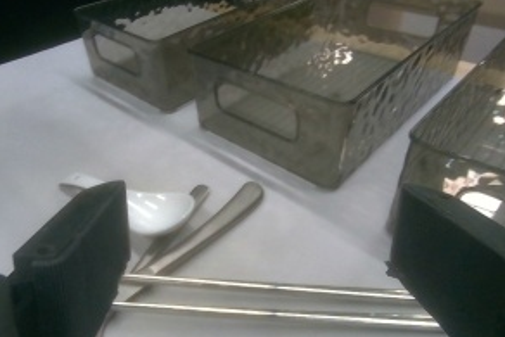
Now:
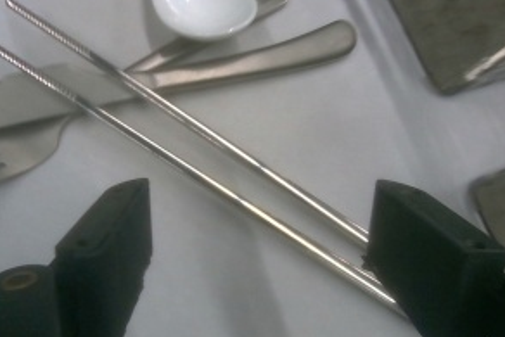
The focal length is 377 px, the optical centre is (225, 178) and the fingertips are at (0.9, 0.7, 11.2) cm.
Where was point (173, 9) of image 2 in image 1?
[143, 224]
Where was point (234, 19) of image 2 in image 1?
[183, 211]
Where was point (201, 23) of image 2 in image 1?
[164, 224]
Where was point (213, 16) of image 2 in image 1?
[170, 217]
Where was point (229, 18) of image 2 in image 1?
[179, 212]
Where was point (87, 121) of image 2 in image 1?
[117, 320]
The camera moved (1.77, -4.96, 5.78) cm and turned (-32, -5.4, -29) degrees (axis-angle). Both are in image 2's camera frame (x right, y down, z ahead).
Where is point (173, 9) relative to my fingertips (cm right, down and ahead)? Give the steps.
In image 1: (143, 224)
Lens distortion: small
Without the rotation = (143, 224) rotated by (32, 5.4, 29) degrees = (215, -31)
Shift in x = 215 − 173 = 42 px
Pixels from centre = 215 − 225 = -10 px
Depth = (focal length × move right − pixels from centre × move ahead) ÷ shift = (377 × 1.77 − (-10) × 5.78) ÷ 42 = (667.29 − (-57.8)) ÷ 42 = 725.09 ÷ 42 = 17.3 cm
Right of the camera = (x − centre x) × depth ÷ focal length = (173 − 225) × 17.3 ÷ 377 = -2.4 cm
Down from the camera = (y − centre y) × depth ÷ focal length = (9 − 178) × 17.3 ÷ 377 = -7.8 cm
From the fingertips = (right, down, depth) − fingertips = (-2.4, -7.8, 17.3) − (0.9, 0.7, 11.2) = (-3.3, -8.5, 6.1) cm
Is that point where the fingertips would close? no
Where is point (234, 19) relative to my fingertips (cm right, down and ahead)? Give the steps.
In image 1: (183, 211)
Lens distortion: small
Without the rotation = (183, 211) rotated by (32, 5.4, 29) degrees = (261, -23)
Shift in y = -23 − 19 = -42 px
Pixels from centre = -23 − 178 = -201 px
Depth = (focal length × move down − pixels from centre × move ahead) ÷ shift = (377 × (-4.96) − (-201) × 5.78) ÷ (-42) = (-1869.92 − (-1161.78)) ÷ (-42) = -708.14 ÷ (-42) = 16.9 cm
Right of the camera = (x − centre x) × depth ÷ focal length = (234 − 225) × 16.9 ÷ 377 = 0.4 cm
Down from the camera = (y − centre y) × depth ÷ focal length = (19 − 178) × 16.9 ÷ 377 = -7.1 cm
From the fingertips = (right, down, depth) − fingertips = (0.4, -7.1, 16.9) − (0.9, 0.7, 11.2) = (-0.5, -7.8, 5.7) cm
Is that point where the fingertips would close? no
